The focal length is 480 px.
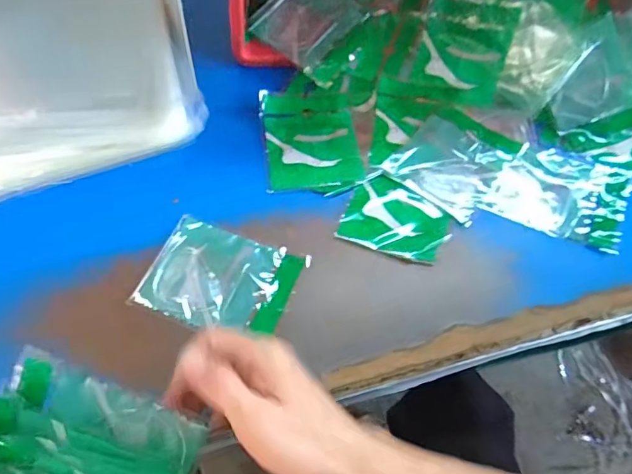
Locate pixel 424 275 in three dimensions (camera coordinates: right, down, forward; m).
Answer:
(0.101, 0.036, 0.458)

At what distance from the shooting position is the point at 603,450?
1.100 metres

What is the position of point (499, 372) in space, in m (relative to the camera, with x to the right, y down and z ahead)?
(0.423, 0.315, 1.147)

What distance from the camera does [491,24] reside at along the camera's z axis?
0.587m

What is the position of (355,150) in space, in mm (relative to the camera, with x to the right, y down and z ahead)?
(42, -95, 536)

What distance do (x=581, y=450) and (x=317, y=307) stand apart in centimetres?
94.7

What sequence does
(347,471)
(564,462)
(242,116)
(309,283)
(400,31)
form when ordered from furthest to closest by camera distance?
1. (564,462)
2. (400,31)
3. (242,116)
4. (309,283)
5. (347,471)

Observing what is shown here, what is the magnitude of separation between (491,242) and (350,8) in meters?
0.350

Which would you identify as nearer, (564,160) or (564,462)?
(564,160)

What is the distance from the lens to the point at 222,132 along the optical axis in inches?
21.09

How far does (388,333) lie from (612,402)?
102.1 cm

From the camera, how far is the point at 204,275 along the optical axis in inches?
17.74

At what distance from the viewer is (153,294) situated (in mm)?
433

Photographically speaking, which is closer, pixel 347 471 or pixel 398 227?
pixel 347 471

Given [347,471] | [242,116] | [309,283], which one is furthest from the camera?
[242,116]

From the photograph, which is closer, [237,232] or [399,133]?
[237,232]

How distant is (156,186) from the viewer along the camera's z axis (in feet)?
1.803

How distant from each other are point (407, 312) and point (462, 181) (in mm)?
173

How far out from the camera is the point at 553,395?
1165 mm

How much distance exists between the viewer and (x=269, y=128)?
0.552 metres

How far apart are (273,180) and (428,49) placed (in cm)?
26.7

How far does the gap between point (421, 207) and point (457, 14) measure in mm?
267

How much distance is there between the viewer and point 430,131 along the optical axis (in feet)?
1.842
